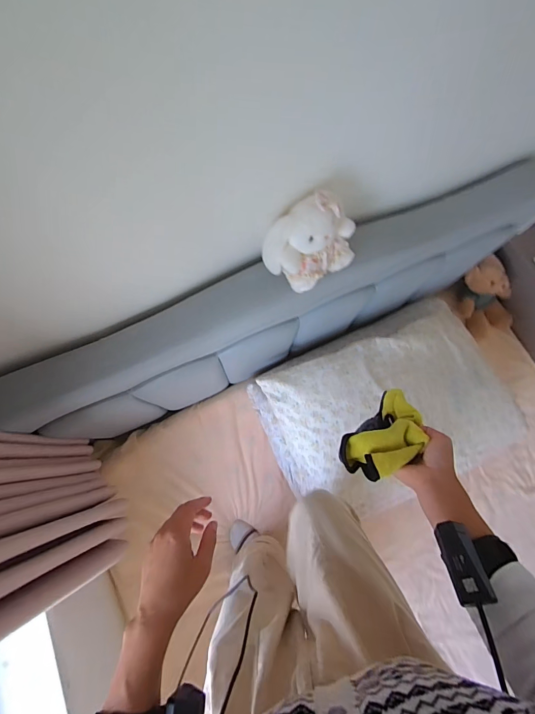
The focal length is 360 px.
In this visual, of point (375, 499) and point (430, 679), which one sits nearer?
point (430, 679)

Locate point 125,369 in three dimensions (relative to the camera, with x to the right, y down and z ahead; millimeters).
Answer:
(-301, 25, 742)

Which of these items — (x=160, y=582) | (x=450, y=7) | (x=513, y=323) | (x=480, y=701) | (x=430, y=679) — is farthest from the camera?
(x=513, y=323)

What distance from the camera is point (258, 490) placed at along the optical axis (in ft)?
3.778

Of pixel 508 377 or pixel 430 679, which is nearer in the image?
pixel 430 679

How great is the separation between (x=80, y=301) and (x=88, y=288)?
0.037 m

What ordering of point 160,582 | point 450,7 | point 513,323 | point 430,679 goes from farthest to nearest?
point 513,323 > point 450,7 > point 160,582 > point 430,679

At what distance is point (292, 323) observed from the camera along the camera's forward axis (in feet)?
2.895

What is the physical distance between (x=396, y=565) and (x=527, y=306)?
90.7 cm

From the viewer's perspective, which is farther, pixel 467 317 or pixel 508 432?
pixel 467 317

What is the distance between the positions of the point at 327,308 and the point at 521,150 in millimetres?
696

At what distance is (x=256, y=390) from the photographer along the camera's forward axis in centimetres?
103.5

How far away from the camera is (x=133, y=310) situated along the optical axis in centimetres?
88.3

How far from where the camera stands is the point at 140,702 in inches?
13.49

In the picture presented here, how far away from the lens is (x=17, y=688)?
2.305ft

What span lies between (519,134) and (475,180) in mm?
300

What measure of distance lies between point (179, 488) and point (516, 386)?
45.63 inches

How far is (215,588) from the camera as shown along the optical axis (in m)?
1.062

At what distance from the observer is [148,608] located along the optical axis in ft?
1.228

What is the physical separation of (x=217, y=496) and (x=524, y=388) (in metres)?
1.067

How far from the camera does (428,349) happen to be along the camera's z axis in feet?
3.193

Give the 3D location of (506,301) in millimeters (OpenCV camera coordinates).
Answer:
(798, -190, 1211)

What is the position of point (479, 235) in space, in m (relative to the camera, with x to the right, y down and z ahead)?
(0.529, -0.307, 0.889)
